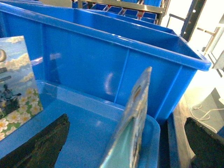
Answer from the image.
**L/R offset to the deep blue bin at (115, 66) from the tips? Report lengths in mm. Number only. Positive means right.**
-10

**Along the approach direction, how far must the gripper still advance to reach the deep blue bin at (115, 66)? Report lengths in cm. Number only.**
18.5

